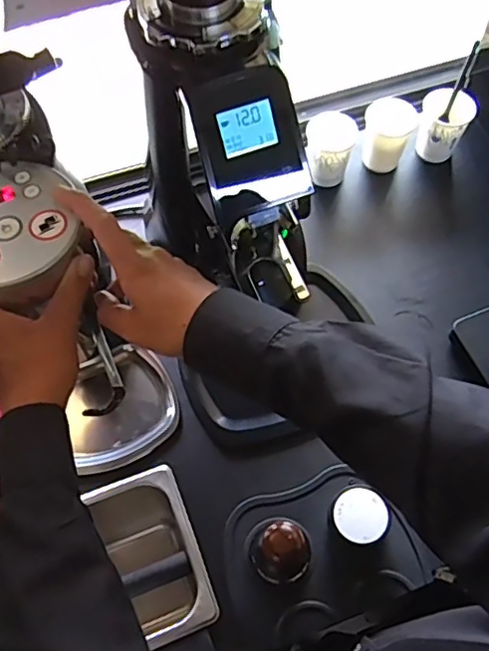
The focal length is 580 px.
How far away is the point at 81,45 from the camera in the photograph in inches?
32.71

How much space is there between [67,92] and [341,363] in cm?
67.6

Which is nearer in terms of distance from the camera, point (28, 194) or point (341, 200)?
point (28, 194)

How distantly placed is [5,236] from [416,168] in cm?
62.0

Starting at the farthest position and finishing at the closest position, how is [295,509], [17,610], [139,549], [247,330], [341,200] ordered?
[341,200]
[139,549]
[295,509]
[247,330]
[17,610]

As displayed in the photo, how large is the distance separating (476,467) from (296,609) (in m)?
0.327

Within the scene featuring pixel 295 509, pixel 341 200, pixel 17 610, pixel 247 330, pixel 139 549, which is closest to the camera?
pixel 17 610

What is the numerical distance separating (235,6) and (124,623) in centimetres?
47.1

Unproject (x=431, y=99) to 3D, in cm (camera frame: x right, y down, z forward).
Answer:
(25.7, -30.9, 80.5)

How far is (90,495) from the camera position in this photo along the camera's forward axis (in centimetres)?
61.8

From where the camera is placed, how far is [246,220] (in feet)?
1.818

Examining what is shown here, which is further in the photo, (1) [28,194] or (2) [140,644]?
(1) [28,194]

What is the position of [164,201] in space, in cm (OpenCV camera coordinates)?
(-8.8, -13.6, 64.9)

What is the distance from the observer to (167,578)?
59.8 cm

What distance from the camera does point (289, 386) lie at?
40.4cm

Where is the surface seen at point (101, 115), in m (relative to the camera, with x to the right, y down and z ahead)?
(-0.217, -0.317, 0.904)

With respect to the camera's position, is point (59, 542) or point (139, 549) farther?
point (139, 549)

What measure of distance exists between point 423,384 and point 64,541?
26.0cm

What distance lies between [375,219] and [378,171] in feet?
0.227

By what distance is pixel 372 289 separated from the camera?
758 mm

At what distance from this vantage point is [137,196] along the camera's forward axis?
81.8cm

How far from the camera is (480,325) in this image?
684mm

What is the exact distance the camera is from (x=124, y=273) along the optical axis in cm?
45.1
